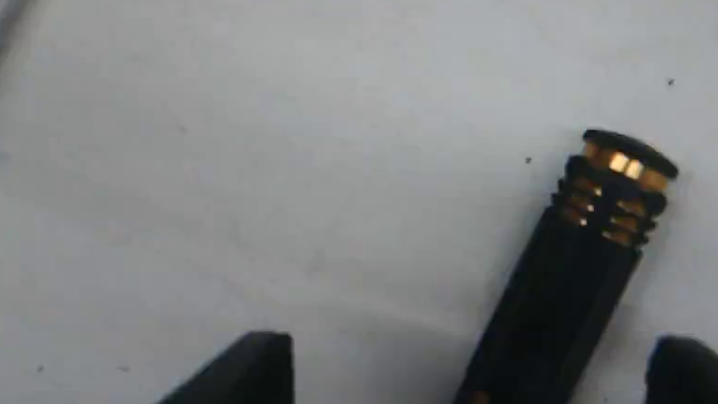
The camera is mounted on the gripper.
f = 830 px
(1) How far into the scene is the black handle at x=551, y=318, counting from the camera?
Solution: The depth is 13.5 cm.
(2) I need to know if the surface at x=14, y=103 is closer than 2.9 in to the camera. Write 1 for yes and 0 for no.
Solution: 0
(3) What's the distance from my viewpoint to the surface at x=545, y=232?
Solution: It's about 13.8 cm away.
